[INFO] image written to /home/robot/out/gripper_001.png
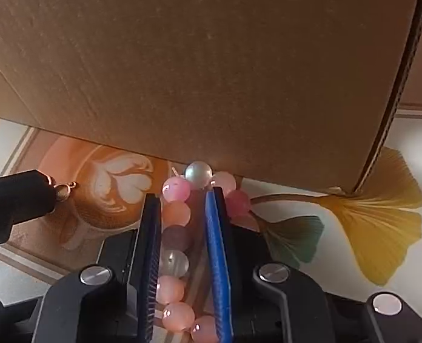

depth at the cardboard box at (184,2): 7 cm
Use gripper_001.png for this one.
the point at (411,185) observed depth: 12 cm
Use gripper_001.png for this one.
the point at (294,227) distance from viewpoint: 13 cm
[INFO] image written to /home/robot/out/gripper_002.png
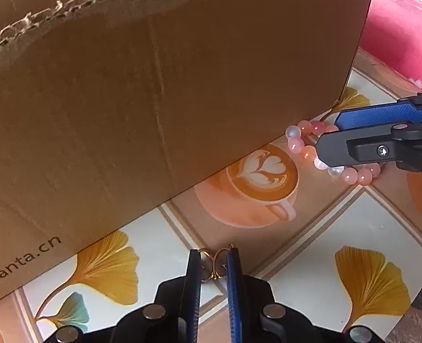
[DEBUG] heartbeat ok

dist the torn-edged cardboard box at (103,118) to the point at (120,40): 3 cm
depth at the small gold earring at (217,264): 13 cm
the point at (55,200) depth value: 10 cm
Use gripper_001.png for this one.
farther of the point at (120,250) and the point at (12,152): the point at (12,152)
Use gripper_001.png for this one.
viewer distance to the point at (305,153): 11 cm
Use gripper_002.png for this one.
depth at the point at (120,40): 7 cm
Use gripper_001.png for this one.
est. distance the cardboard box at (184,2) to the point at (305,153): 6 cm
